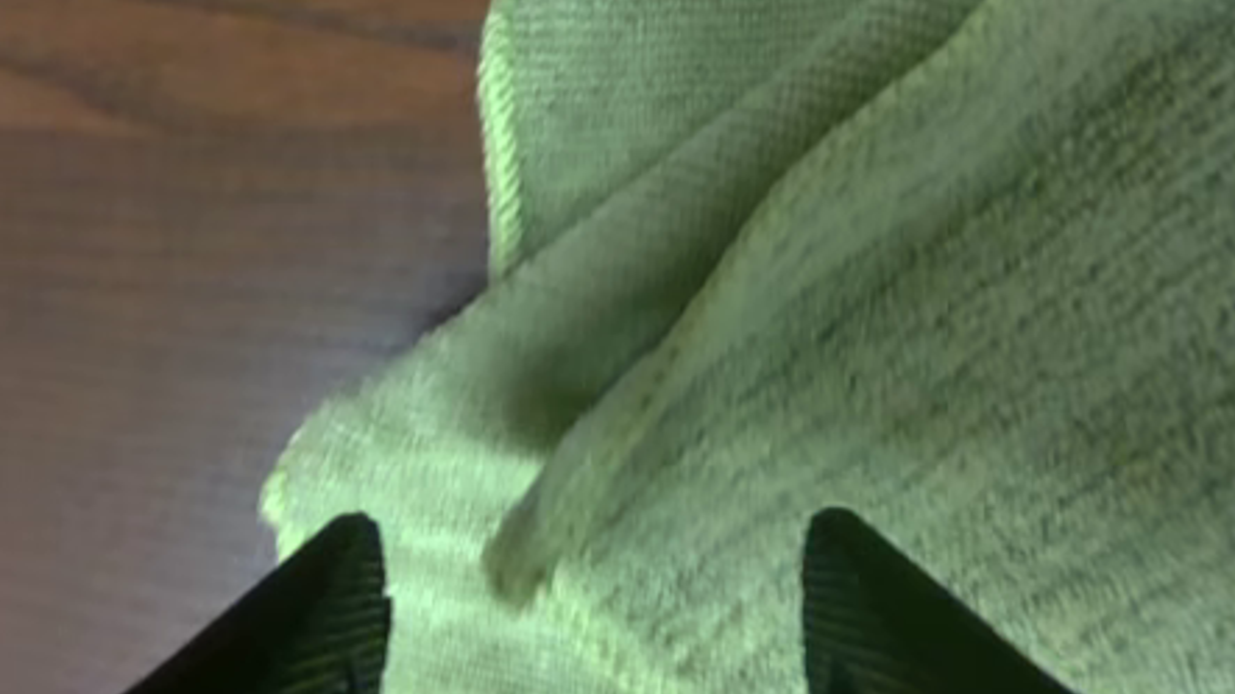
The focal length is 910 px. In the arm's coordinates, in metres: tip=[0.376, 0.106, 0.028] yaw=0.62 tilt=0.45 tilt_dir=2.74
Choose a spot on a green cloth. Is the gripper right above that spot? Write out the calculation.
Green cloth: at (985, 71)
Spot straight below the gripper: (641, 486)
Gap right in the picture ≈ 0.043 m
Gap up in the picture ≈ 0.057 m
Picture right, in the arm's axes = (cos(yaw), sin(yaw)) = (cos(0.62), sin(0.62)) = (0.814, 0.581)
Picture up, in the arm's axes = (-sin(yaw), cos(yaw)) = (-0.581, 0.814)
Move = gap right × picture right + gap up × picture up = 0.043 × (0.814, 0.581) + 0.057 × (-0.581, 0.814) = (0.002, 0.071) m
Target = tip + move = (0.376, 0.106) + (0.002, 0.071) = (0.378, 0.177) m
Distance to move = √(0.002² + 0.071²) = 0.071 m
Lined up (within 0.02 m)? 0.071 ≥ 0.02, so no
